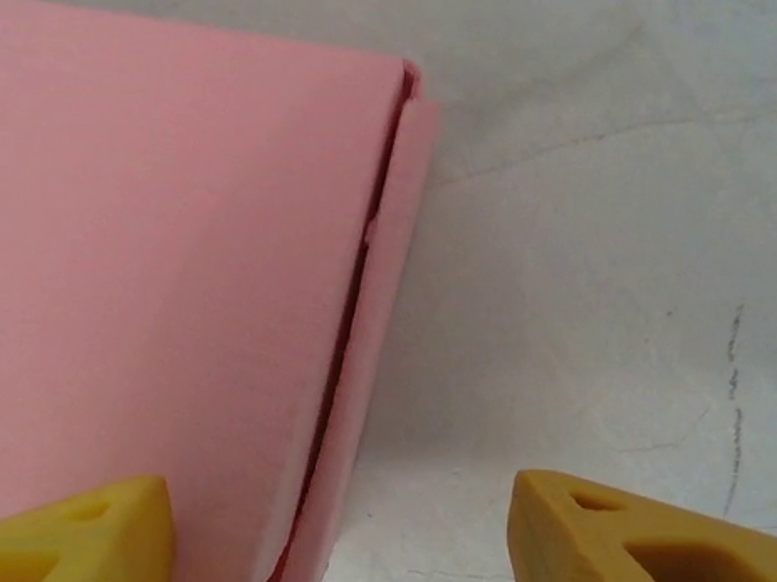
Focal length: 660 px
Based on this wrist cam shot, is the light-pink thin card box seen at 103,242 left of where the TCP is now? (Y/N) Y
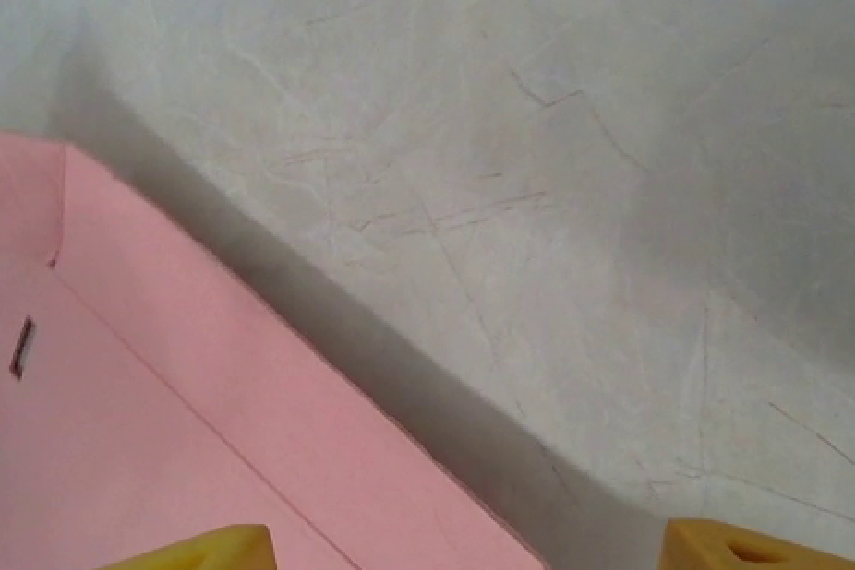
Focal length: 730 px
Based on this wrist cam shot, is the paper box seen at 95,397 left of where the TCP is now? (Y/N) Y
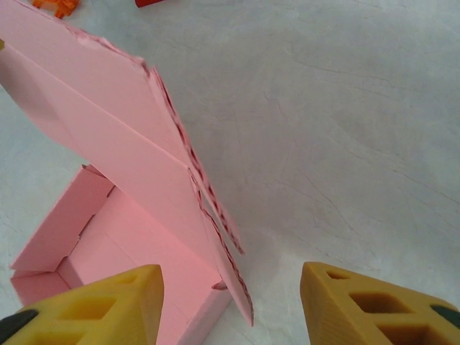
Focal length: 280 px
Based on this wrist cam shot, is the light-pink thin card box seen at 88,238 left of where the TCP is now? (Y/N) Y
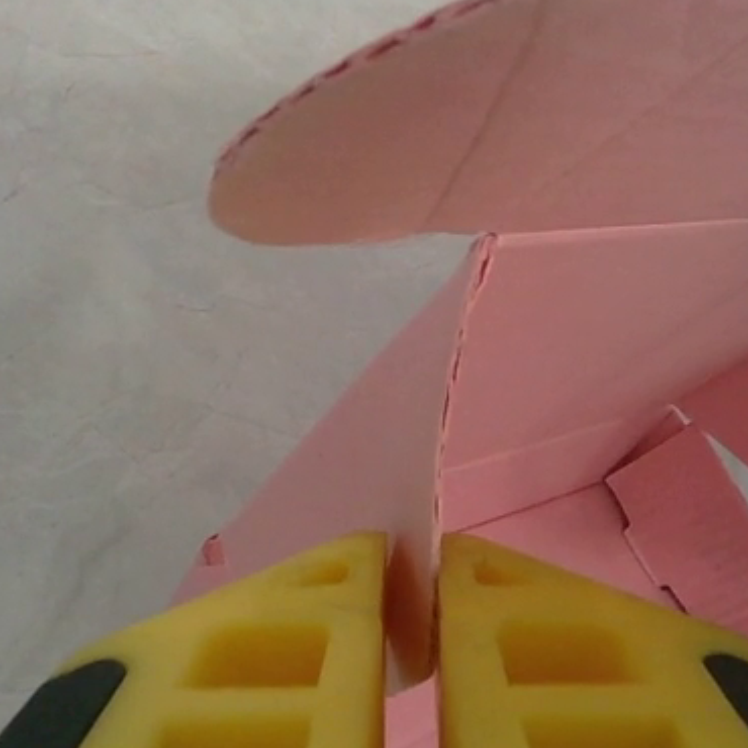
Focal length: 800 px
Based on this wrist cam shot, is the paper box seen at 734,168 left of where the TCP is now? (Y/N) N
